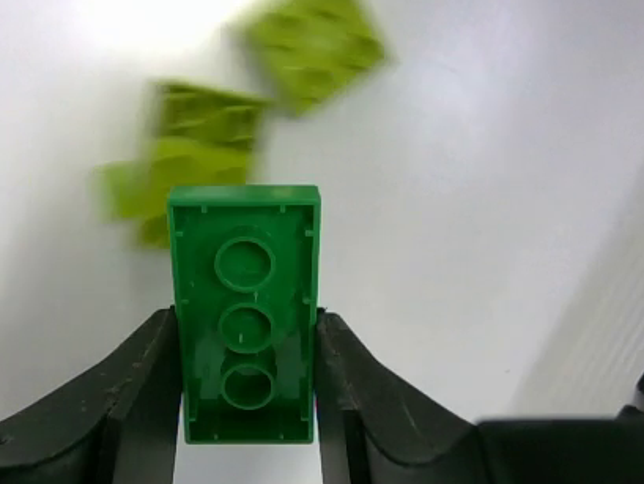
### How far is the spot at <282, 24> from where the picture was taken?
about 6.5 in

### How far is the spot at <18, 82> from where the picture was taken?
about 6.6 in

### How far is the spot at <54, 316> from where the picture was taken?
about 7.3 in

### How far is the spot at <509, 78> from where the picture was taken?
about 8.0 in

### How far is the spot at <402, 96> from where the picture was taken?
about 7.7 in

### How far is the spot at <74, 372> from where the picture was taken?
about 7.5 in

